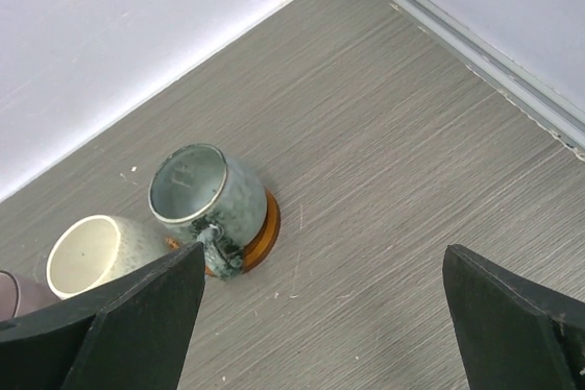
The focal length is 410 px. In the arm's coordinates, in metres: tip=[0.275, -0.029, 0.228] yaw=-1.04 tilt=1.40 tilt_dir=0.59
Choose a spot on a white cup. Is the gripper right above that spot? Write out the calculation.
White cup: at (102, 246)
Where the gripper would land: (414, 352)
Offset right in the picture ≈ -0.267 m
Offset up in the picture ≈ 0.096 m
Picture right, in the arm's axes = (cos(yaw), sin(yaw)) = (cos(-1.04), sin(-1.04)) = (0.506, -0.862)
Picture up, in the arm's axes = (-sin(yaw), cos(yaw)) = (0.862, 0.506)
Move = offset right × picture right + offset up × picture up = -0.267 × (0.506, -0.862) + 0.096 × (0.862, 0.506) = (-0.052, 0.279) m
New position = tip + move = (0.275, -0.029) + (-0.052, 0.279) = (0.223, 0.250) m
Length of the move = √((-0.052)² + 0.279²) = 0.284 m
Lined up (within 0.02 m)? 0.284 ≥ 0.02, so no
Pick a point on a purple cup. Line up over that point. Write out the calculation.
Purple cup: at (24, 295)
Where the gripper would land: (414, 352)
Offset right in the picture ≈ -0.330 m
Offset up in the picture ≈ 0.051 m
Picture right, in the arm's axes = (cos(yaw), sin(yaw)) = (cos(-1.04), sin(-1.04)) = (0.506, -0.862)
Picture up, in the arm's axes = (-sin(yaw), cos(yaw)) = (0.862, 0.506)
Move = offset right × picture right + offset up × picture up = -0.330 × (0.506, -0.862) + 0.051 × (0.862, 0.506) = (-0.123, 0.310) m
New position = tip + move = (0.275, -0.029) + (-0.123, 0.310) = (0.152, 0.281) m
Length of the move = √((-0.123)² + 0.310²) = 0.334 m
Already lined up (within 0.02 m)? 0.334 ≥ 0.02, so no
